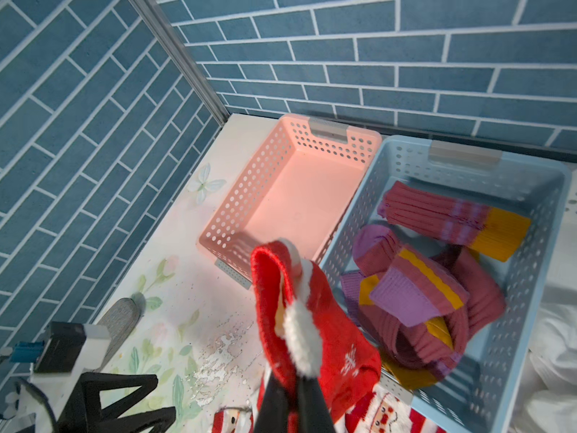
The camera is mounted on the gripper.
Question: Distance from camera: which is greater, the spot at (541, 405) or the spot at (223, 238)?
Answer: The spot at (223, 238).

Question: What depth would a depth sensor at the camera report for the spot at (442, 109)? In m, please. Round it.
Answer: Somewhere near 0.40m.

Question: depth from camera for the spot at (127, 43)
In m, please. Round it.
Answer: 0.51m.

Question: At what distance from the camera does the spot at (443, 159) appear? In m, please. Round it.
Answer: Roughly 0.35m from the viewpoint.

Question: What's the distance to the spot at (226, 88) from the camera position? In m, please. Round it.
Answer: It's roughly 0.64m from the lens.

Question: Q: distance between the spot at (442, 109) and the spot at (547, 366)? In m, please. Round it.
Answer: It comes to 0.34m.

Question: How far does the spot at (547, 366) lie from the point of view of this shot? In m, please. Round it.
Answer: Around 0.26m.

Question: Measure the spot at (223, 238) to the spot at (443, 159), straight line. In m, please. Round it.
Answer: That's roughly 0.38m.

